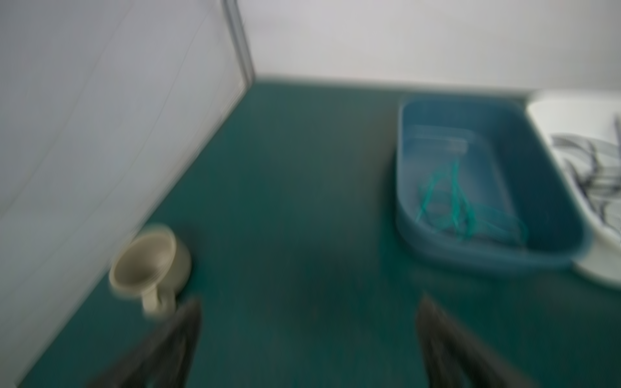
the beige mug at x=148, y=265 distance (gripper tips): 10.1 inches
